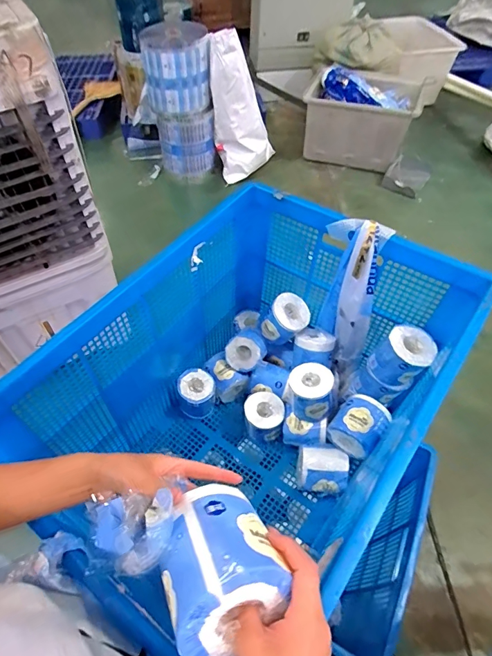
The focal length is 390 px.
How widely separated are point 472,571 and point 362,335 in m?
1.047

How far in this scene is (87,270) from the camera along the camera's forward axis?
146.3 cm

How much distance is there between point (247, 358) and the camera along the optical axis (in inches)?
41.66

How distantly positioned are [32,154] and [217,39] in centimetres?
183.0

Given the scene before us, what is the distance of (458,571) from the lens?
1.367 m

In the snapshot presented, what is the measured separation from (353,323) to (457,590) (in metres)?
1.063

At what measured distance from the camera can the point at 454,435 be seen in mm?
1873

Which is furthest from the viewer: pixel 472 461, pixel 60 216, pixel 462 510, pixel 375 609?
pixel 472 461

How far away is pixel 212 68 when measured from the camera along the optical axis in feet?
8.185

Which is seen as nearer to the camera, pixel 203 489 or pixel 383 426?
pixel 203 489

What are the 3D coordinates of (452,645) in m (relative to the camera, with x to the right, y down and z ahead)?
(0.643, 0.998, 1.192)

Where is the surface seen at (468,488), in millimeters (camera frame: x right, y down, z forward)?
(915, 672, 1649)

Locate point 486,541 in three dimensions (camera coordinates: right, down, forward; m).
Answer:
(0.891, 0.800, 1.466)

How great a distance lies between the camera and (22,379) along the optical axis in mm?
607

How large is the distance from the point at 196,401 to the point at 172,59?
88.22 inches

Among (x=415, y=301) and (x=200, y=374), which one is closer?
(x=415, y=301)

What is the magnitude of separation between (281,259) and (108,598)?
0.831 metres

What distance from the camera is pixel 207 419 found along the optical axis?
109.0 cm

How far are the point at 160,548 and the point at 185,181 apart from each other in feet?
9.063

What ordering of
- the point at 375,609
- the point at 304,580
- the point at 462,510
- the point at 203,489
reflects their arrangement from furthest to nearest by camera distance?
the point at 462,510
the point at 375,609
the point at 203,489
the point at 304,580

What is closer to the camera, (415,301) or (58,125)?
(415,301)

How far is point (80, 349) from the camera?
683 mm

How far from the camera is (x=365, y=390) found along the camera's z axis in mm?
963
